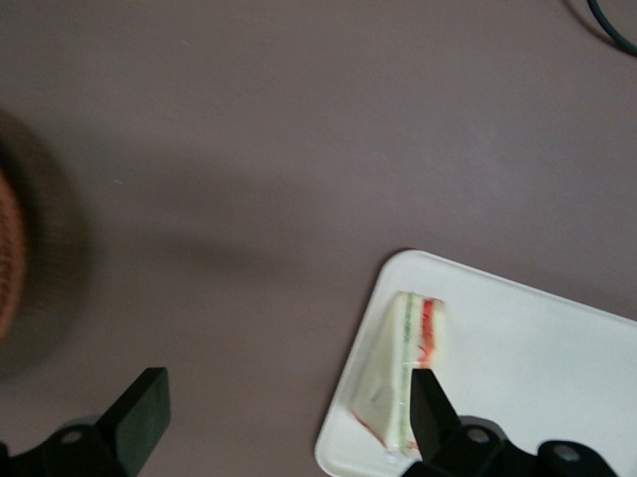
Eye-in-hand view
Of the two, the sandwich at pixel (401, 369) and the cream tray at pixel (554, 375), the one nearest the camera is the sandwich.
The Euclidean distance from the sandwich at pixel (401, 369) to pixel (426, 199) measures 162mm.
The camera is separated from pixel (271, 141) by 387mm.
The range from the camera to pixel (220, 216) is 398mm.
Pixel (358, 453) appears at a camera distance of 441mm.
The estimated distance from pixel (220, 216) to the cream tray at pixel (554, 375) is 387mm.
